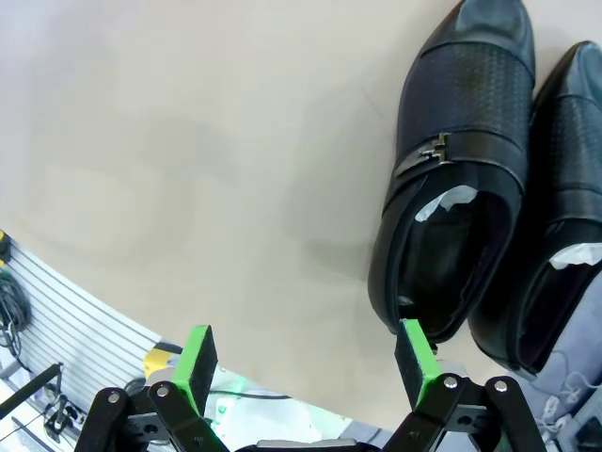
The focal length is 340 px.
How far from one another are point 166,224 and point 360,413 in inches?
11.14

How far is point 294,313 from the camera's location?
30.8 centimetres

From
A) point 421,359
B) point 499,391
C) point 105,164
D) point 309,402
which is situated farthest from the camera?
point 309,402

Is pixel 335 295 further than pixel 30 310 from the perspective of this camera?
No

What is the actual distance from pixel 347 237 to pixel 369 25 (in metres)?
0.17

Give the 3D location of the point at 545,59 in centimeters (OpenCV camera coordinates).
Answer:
(20.4, -14.5, 20.6)

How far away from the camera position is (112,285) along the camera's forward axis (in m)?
0.34

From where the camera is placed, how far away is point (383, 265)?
20.7 centimetres

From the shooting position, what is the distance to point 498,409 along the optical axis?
75 mm

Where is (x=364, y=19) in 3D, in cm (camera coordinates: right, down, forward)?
(4.9, -16.5, 22.4)

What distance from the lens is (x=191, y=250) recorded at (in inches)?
11.99

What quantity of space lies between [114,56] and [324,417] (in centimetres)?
56.5

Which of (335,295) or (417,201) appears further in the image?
(335,295)

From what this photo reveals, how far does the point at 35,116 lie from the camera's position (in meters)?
0.29

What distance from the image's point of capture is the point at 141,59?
257 mm

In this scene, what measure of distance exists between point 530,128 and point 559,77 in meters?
0.05

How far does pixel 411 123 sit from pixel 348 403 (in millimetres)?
284

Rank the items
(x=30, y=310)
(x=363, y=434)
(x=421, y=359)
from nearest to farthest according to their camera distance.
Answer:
(x=421, y=359)
(x=363, y=434)
(x=30, y=310)

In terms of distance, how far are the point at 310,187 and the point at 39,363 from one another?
851 mm

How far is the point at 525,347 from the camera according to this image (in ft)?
0.68

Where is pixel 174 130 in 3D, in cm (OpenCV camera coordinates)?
(-10.9, -8.9, 27.3)

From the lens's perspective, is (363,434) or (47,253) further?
(363,434)

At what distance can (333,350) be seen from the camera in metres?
0.32
